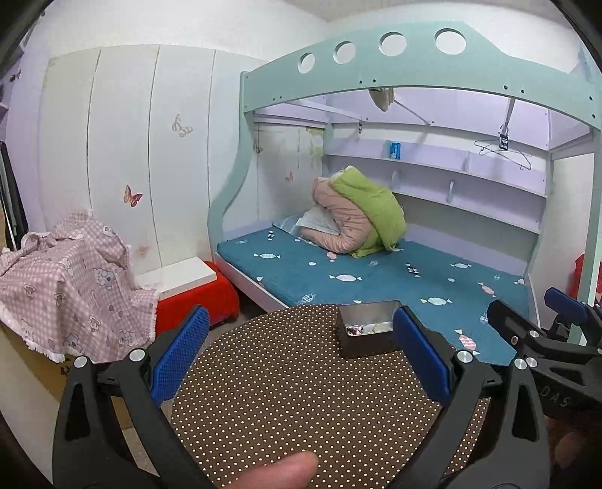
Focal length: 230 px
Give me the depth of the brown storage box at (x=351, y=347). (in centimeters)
roughly 39.0 cm
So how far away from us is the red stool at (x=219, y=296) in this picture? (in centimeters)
roughly 130.0 cm
